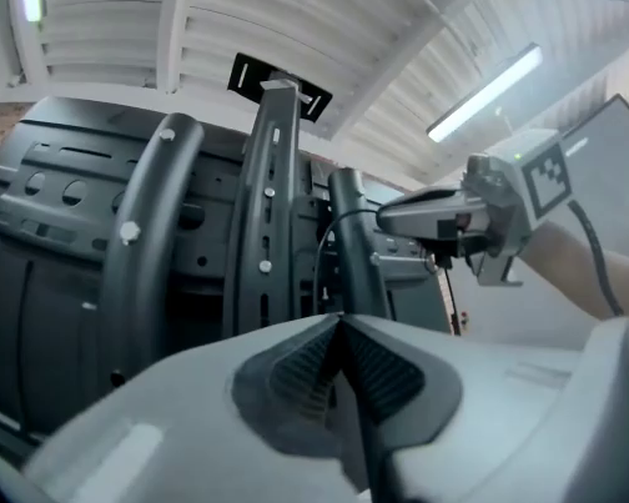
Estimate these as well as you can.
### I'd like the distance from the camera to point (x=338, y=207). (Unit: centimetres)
About 22.4cm

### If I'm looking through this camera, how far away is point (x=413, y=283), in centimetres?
About 31.8cm

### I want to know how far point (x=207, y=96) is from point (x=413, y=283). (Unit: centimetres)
About 182.2cm

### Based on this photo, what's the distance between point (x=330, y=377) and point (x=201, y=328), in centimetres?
About 14.2cm

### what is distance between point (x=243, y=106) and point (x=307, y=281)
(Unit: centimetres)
About 172.3cm

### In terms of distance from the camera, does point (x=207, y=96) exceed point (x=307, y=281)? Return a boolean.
True

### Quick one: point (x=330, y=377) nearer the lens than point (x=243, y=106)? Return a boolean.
True

